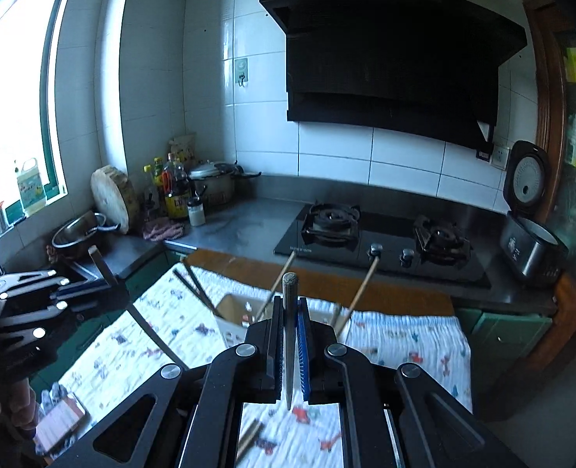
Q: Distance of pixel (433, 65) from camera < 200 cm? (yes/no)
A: yes
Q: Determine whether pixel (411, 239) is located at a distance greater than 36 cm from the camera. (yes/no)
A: yes
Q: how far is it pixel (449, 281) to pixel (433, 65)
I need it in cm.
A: around 79 cm
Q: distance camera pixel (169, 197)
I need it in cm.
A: around 92 cm
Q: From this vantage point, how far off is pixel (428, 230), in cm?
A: around 79 cm
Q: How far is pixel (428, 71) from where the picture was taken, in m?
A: around 0.64 m
